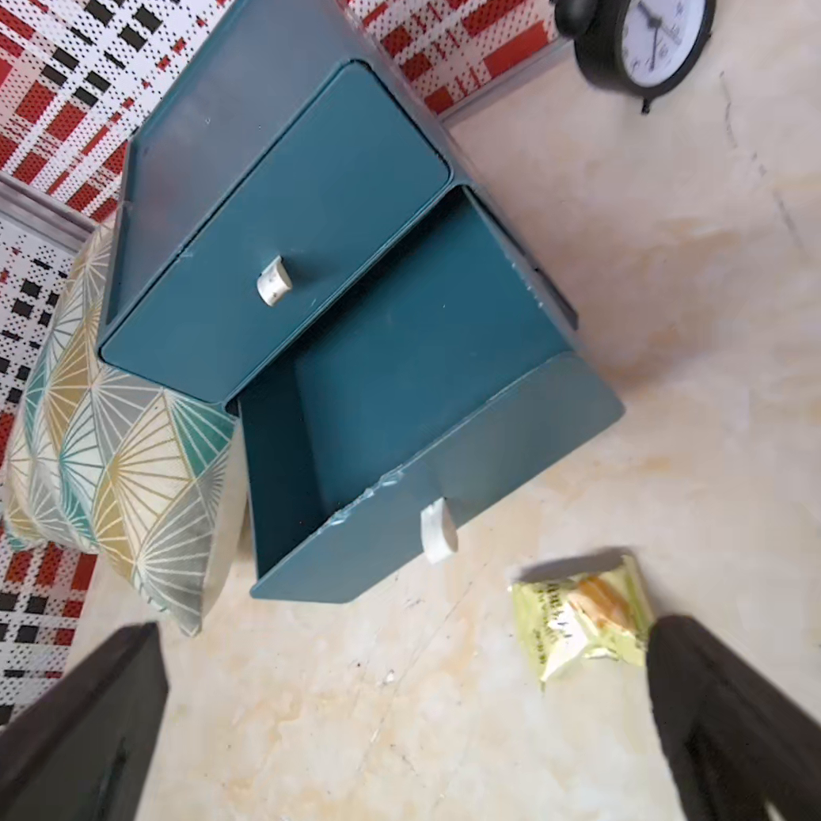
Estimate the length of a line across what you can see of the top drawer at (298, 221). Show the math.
Actual span ≈ 18.6 cm
Endpoints: (130, 371), (410, 122)
Apparent span = √((410 − 130)² + (371 − 122)²) = 375 px
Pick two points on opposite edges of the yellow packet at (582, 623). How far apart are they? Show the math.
Actual span ≈ 6.7 cm
Endpoints: (520, 639), (647, 607)
Apparent span = √((647 − 520)² + (639 − 607)²) = 131 px
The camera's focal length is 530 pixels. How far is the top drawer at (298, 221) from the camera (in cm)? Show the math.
Distance = focal length × actual span ÷ apparent span = 530 × 18.6 ÷ 375 = 26.3 cm
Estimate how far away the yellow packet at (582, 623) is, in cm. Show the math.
Distance = focal length × actual span ÷ apparent span = 530 × 6.7 ÷ 131 = 27.1 cm
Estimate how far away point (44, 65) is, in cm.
58.3
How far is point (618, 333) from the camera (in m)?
0.342
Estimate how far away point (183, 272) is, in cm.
25.5
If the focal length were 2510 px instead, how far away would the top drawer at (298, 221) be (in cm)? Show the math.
Distance = focal length × actual span ÷ apparent span = 2510 × 18.6 ÷ 375 = 124.5 cm
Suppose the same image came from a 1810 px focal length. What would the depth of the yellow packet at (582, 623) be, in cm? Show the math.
Distance = focal length × actual span ÷ apparent span = 1810 × 6.7 ÷ 131 = 92.6 cm
